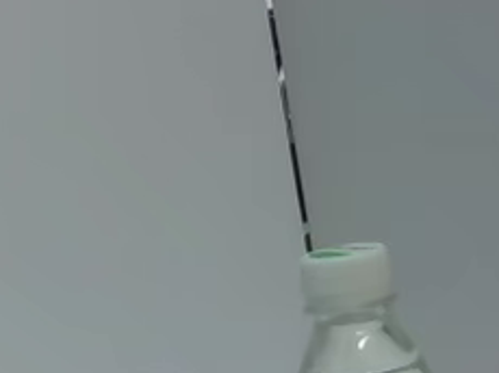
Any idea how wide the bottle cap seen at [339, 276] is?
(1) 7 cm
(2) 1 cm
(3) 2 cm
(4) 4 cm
(3)
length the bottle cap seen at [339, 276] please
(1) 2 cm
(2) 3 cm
(2)
